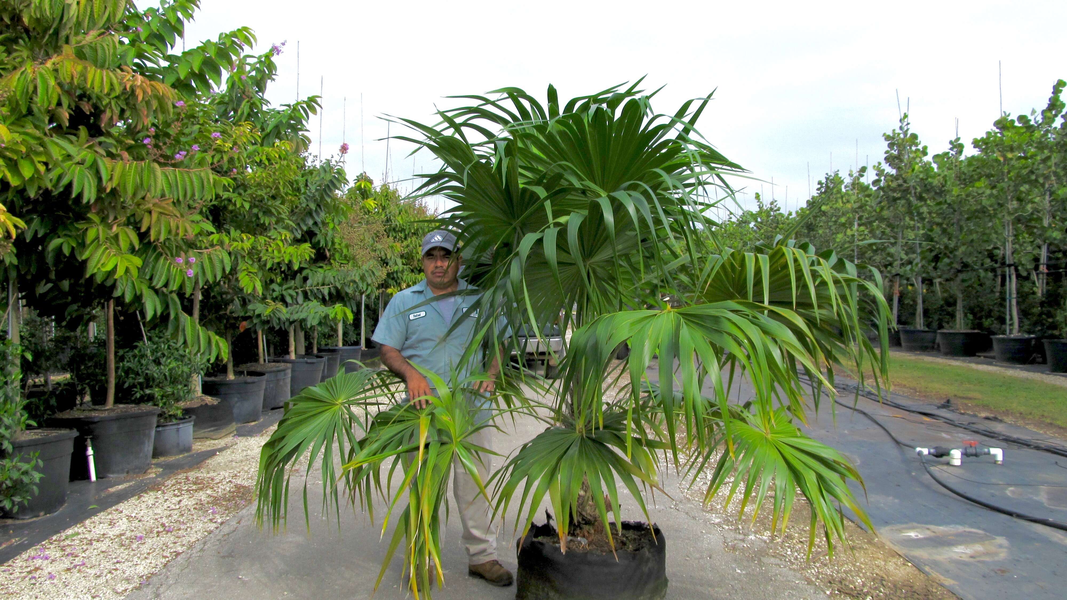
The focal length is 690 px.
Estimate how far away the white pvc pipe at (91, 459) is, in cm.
557.0
